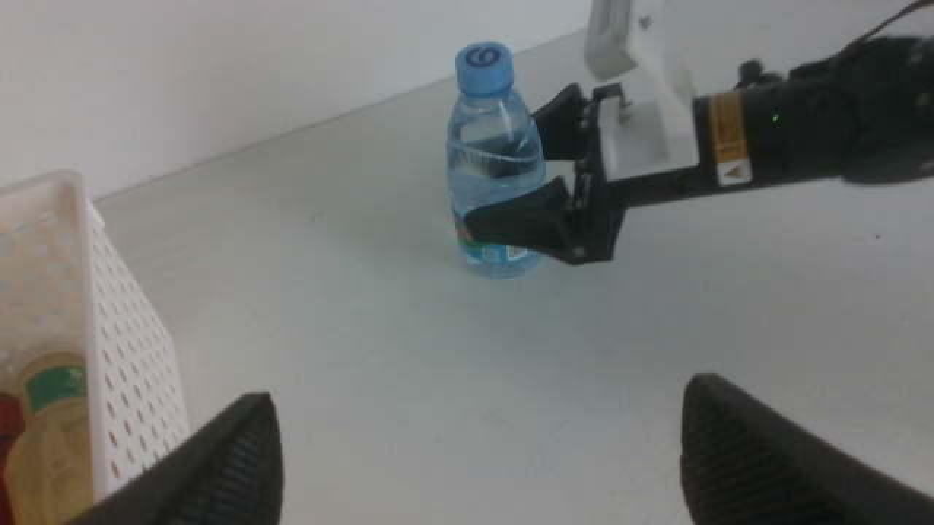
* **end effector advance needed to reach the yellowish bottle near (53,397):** 9 inches.
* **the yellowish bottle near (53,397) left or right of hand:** Left.
